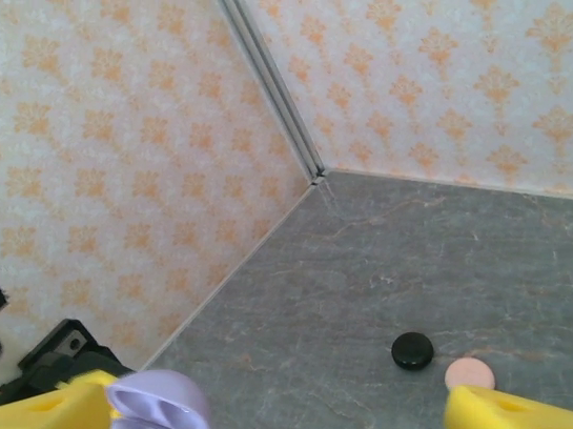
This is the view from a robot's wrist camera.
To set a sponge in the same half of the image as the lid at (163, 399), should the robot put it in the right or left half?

left

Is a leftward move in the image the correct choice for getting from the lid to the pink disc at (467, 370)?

no

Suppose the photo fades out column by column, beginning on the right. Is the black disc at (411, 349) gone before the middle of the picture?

yes

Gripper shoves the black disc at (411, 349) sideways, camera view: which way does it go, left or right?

right

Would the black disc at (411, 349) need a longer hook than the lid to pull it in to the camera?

yes

